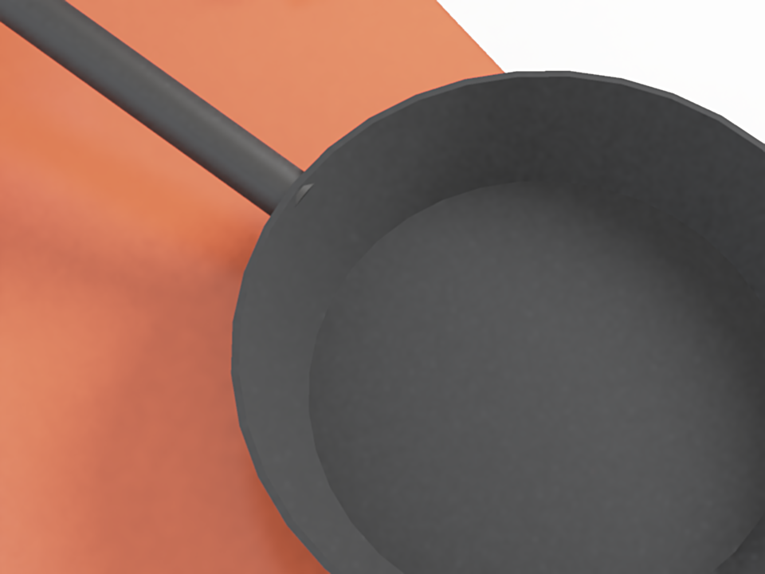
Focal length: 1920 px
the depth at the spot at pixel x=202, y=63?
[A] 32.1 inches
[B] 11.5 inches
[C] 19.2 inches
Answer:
[A] 32.1 inches
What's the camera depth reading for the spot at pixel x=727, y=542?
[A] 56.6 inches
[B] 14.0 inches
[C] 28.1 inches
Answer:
[C] 28.1 inches
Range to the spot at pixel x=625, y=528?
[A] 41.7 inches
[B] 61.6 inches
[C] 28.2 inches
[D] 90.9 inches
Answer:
[C] 28.2 inches
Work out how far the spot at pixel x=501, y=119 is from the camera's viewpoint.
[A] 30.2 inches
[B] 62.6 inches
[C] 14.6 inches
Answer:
[A] 30.2 inches
